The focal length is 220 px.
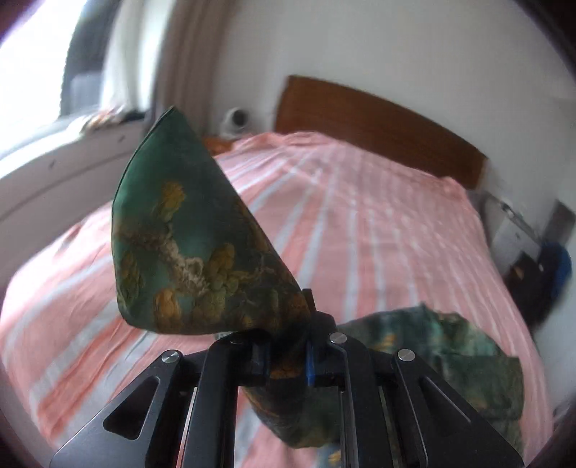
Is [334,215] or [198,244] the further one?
[334,215]

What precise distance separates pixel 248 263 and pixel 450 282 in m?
0.770

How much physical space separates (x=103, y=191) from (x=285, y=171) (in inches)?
56.90

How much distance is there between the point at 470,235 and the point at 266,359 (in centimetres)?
155.8

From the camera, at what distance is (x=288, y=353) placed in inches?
3.59

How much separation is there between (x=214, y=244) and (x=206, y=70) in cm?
240.8

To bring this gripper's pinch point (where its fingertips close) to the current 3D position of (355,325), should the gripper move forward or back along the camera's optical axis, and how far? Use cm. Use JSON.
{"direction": "forward", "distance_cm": 21.8}

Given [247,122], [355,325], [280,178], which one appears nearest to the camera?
[355,325]

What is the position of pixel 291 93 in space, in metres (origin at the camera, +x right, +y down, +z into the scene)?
(0.046, -1.275, 1.615)

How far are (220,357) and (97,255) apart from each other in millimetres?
431

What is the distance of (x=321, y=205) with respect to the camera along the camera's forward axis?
0.768m

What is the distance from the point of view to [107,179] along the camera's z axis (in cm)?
126.0

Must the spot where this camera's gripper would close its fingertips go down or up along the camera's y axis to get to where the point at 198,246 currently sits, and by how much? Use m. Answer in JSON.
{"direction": "up", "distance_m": 0.033}

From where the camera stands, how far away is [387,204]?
3.298 feet

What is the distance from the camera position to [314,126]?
166.0 cm

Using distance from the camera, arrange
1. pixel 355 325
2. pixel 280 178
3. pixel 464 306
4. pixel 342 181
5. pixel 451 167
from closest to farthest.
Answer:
pixel 355 325 < pixel 464 306 < pixel 280 178 < pixel 342 181 < pixel 451 167

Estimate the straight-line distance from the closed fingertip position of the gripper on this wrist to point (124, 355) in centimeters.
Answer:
26.8

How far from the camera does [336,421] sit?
207 mm

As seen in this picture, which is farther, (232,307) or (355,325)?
(355,325)

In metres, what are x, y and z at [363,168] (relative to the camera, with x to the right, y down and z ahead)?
(0.488, -0.465, 1.300)

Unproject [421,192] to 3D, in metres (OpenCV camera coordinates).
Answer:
(0.941, -0.349, 1.319)

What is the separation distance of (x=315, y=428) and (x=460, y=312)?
0.551 meters

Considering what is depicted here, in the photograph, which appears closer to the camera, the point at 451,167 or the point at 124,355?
the point at 124,355

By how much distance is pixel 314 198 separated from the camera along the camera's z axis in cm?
79.6

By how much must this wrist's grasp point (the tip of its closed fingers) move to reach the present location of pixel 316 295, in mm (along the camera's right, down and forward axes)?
(58, 68, 288)

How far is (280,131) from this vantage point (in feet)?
5.824

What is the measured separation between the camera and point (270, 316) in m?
0.086
